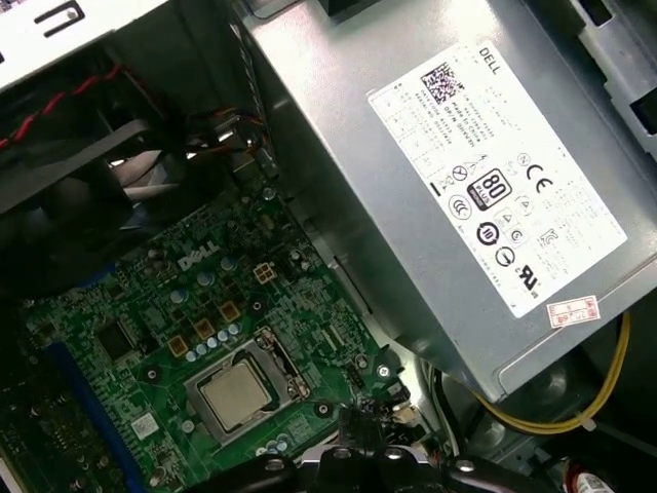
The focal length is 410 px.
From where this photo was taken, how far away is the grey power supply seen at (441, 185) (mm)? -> About 118 mm
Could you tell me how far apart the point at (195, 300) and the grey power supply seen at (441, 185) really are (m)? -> About 0.182 m
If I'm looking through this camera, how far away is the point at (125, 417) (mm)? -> About 241 mm
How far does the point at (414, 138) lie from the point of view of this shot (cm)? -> About 11.9 cm
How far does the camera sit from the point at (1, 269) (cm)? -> About 14.8 cm
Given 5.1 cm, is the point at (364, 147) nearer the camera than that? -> No
